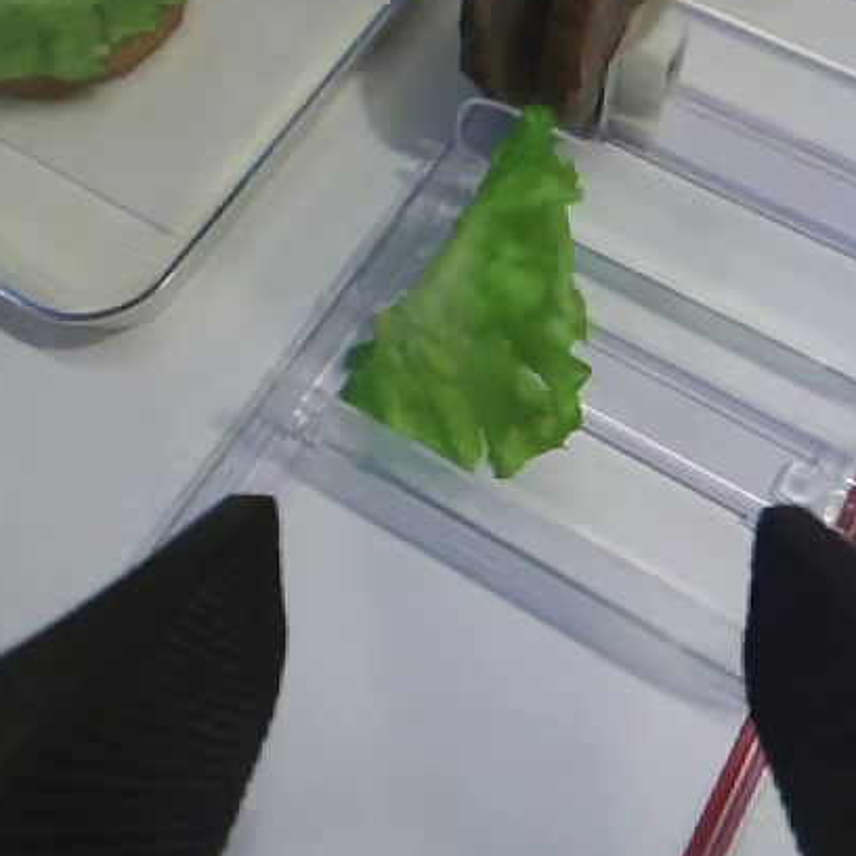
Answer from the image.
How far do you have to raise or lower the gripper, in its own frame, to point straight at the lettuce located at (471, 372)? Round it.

It's 4 centimetres down.

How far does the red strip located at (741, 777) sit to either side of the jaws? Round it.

Approximately 6 centimetres to the right.

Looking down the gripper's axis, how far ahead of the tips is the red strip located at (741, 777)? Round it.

12 centimetres in the pointing direction.

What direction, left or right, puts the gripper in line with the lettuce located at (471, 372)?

That's left.

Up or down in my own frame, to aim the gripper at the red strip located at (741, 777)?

It's down in the gripper's frame.

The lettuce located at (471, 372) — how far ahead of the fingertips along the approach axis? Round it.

16 centimetres in the pointing direction.

